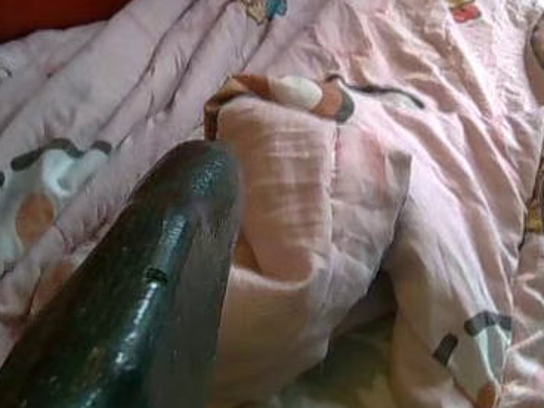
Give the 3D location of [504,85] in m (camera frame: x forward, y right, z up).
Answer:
(0.623, 0.254, 0.130)

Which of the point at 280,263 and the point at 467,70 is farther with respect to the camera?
the point at 467,70

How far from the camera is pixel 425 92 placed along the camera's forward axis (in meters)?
0.605

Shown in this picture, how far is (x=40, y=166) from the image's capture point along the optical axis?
43.9 cm

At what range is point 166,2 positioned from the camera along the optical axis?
0.613 metres

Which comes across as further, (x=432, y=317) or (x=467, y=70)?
(x=467, y=70)

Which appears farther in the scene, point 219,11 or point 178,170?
point 219,11

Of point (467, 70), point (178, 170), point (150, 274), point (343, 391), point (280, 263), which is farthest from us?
point (467, 70)

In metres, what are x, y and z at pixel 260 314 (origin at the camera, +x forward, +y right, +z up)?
(0.321, -0.005, -0.057)

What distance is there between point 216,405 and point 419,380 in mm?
126

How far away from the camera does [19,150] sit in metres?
0.438

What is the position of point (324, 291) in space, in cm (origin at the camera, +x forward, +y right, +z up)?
(32.8, 2.9, -4.7)

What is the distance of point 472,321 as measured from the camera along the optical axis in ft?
1.248

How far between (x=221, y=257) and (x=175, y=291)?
0.022 metres

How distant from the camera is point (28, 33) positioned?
0.540m

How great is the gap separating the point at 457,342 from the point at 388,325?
5.6 centimetres

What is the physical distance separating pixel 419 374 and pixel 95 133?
29.3cm

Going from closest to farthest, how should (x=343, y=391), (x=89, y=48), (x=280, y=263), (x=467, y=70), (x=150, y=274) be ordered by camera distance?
1. (x=150, y=274)
2. (x=280, y=263)
3. (x=343, y=391)
4. (x=89, y=48)
5. (x=467, y=70)

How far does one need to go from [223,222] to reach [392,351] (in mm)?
339

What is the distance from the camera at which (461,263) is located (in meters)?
0.395

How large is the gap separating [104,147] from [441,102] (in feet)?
1.078

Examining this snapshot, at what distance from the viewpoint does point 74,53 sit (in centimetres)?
51.3

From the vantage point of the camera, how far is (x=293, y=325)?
0.328 m
